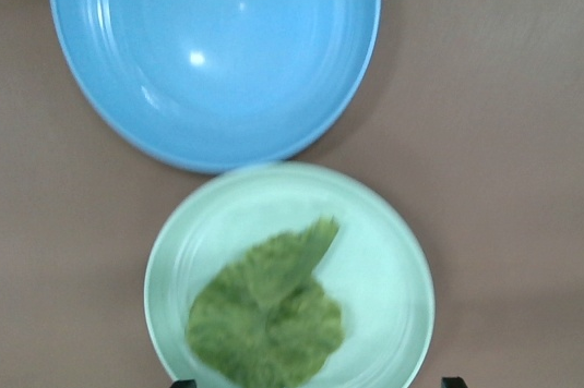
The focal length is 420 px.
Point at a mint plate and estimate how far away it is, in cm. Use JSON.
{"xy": [379, 295], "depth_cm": 29.4}
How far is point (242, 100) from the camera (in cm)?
27.8
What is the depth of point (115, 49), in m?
0.265
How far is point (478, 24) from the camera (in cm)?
26.9
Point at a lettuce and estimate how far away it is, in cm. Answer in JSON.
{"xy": [269, 317], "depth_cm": 29.3}
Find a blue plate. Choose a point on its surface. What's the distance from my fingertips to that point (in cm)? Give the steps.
Where the fingertips would meet: pixel (320, 385), depth ≈ 16.4 cm
Blue plate: pixel (214, 57), depth ≈ 27.4 cm
Ahead = object depth − fingertip depth = 27.4 − 16.4 = 11.0 cm
Right of the fingertips ≈ -7.6 cm
Down from the fingertips ≈ -17.4 cm
Total distance = √(ahead² + right² + down²) = √(11.0² + (-7.6)² + (-17.4)²) = 21.9 cm
